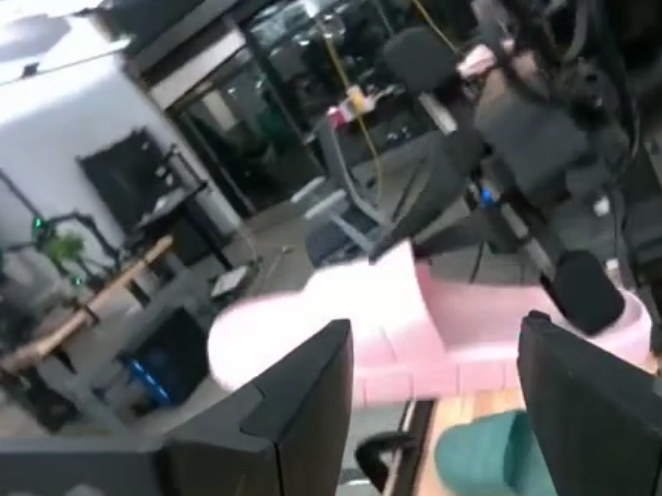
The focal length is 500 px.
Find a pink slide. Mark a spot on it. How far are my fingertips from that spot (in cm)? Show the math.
Where the fingertips would meet: at (432, 339), depth ≈ 11.0 cm
Pink slide: at (406, 353), depth ≈ 25.3 cm
Ahead = object depth - fingertip depth = 25.3 - 11.0 = 14.3 cm
Right of the fingertips ≈ 0.0 cm
Down from the fingertips ≈ 3.3 cm
Total distance = √(ahead² + right² + down²) = √(14.3² + 0.0² + 3.3²) = 14.7 cm
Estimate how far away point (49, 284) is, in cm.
307.7
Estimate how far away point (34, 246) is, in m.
3.069
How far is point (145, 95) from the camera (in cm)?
475.3
